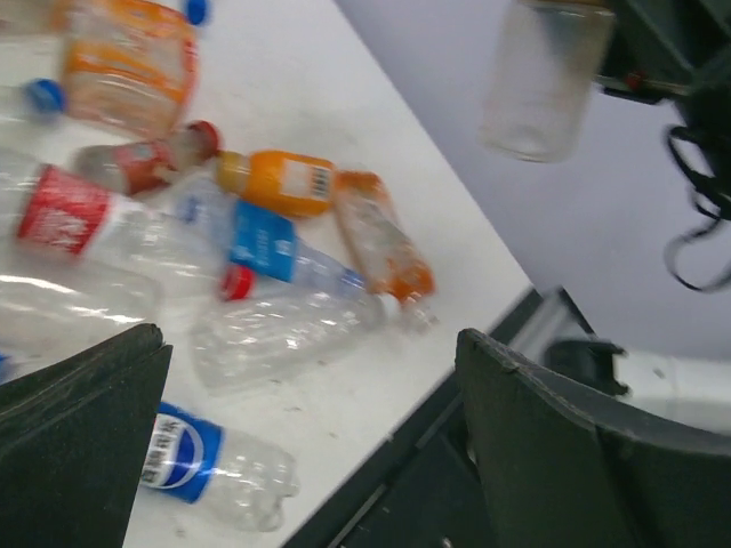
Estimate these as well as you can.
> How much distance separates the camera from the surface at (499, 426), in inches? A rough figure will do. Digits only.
4
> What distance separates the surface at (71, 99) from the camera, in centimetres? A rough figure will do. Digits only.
41
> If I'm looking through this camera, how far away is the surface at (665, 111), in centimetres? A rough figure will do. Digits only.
67
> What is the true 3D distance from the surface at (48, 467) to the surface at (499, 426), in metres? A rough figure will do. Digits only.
0.09
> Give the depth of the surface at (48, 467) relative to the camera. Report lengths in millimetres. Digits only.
83
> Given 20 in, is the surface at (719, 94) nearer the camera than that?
Yes.
